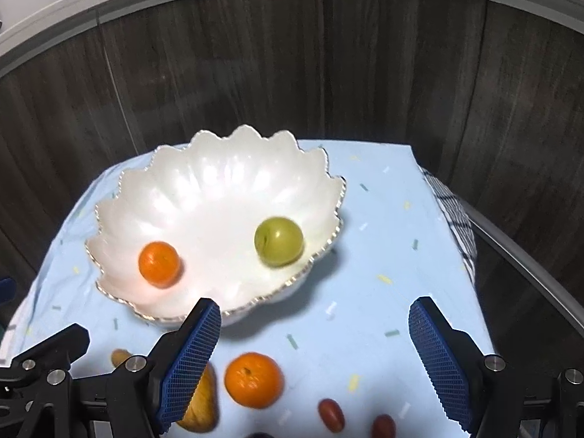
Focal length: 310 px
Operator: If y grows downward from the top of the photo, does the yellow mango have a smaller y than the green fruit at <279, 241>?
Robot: no
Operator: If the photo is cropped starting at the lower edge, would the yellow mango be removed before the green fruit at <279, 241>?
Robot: yes
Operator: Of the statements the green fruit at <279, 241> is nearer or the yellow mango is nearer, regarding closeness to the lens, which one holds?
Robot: the yellow mango is nearer
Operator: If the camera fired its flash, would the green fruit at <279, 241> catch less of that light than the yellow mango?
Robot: yes
